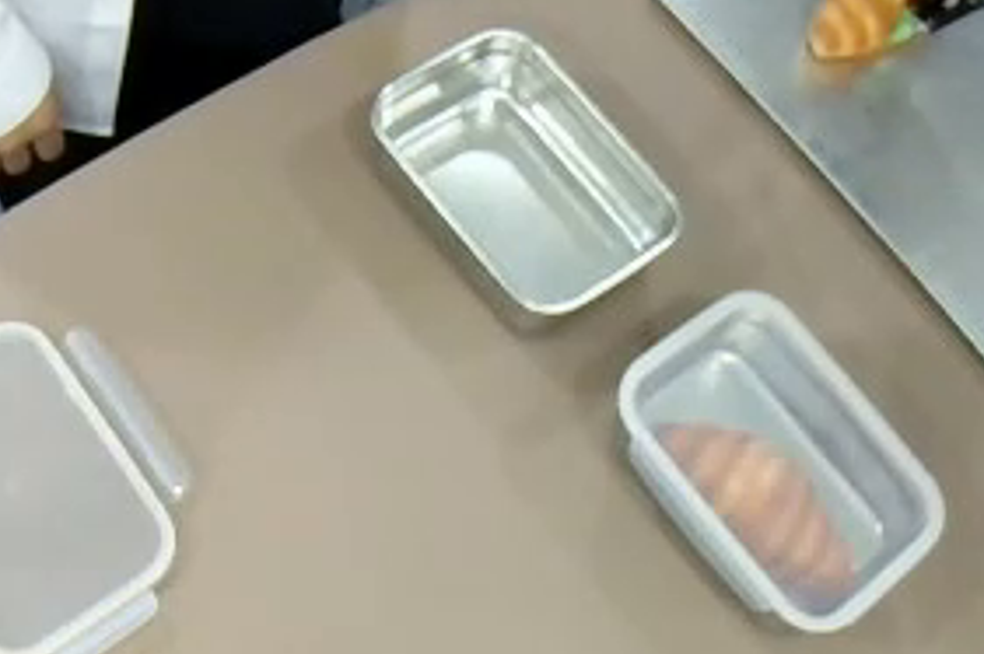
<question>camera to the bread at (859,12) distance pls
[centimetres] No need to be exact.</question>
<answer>87 centimetres</answer>
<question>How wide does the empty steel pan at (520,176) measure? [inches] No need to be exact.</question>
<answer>5 inches</answer>
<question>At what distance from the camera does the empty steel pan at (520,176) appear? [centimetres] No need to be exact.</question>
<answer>81 centimetres</answer>
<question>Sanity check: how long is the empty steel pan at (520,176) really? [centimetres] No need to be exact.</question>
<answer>19 centimetres</answer>
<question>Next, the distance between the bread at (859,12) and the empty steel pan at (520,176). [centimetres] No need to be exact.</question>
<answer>29 centimetres</answer>
